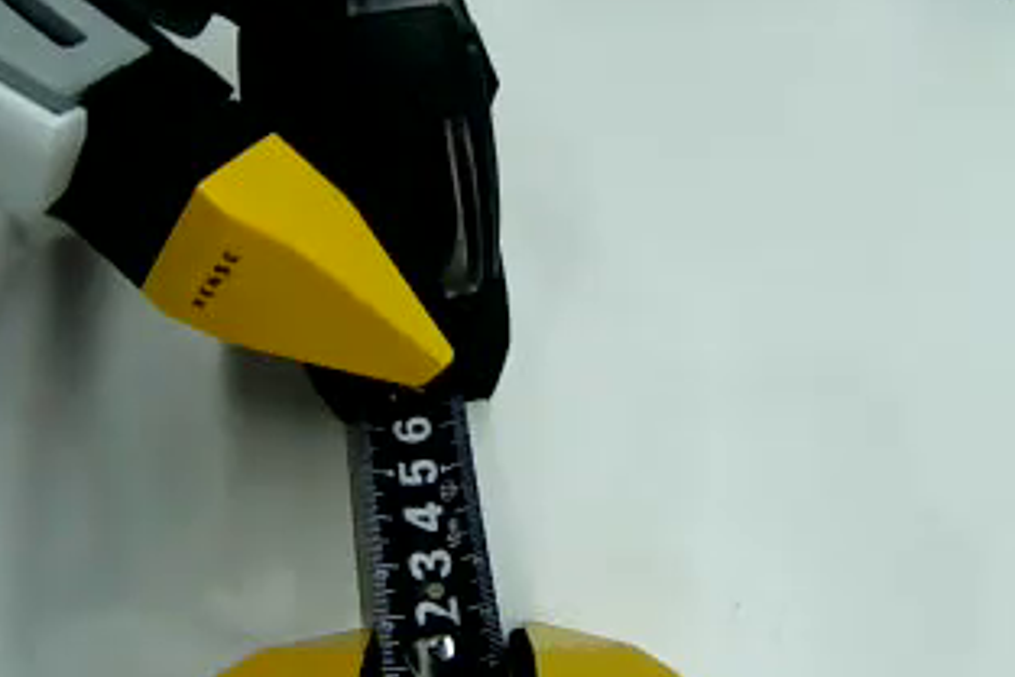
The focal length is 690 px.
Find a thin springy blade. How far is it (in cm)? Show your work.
Location: (410, 536)
Edges: (367, 571), (486, 555)
Apparent size = sqrt((486 - 367)^2 + (571 - 555)^2) = 120 px
Physical size ≈ 2.2 cm
Distance from the camera = focal length * physical size / apparent size = 690 * 2.2 / 120 = 12.7 cm
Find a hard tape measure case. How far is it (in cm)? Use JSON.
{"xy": [416, 163], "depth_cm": 11.2}
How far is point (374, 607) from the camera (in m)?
0.116
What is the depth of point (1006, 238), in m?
0.168
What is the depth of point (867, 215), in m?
0.178
